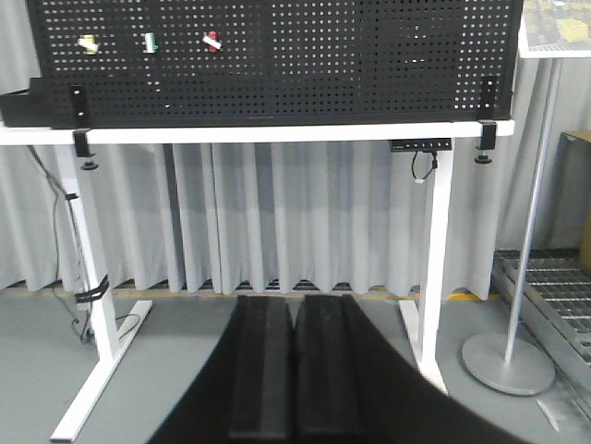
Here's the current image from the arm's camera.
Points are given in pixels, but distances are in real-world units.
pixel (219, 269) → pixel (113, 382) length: 0.572 metres.
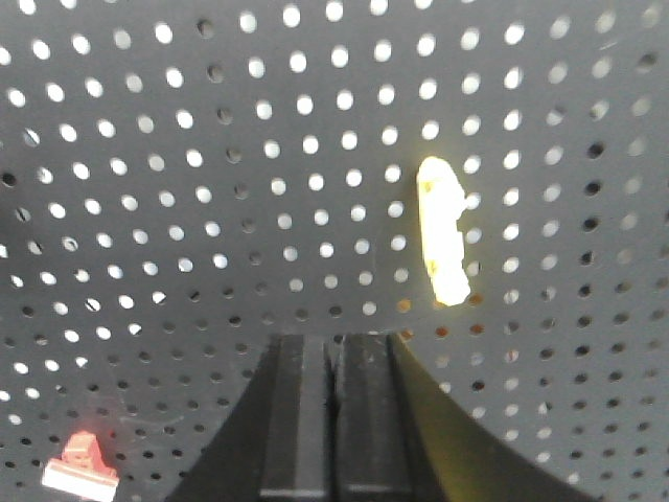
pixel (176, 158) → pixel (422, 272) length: 0.117 metres.
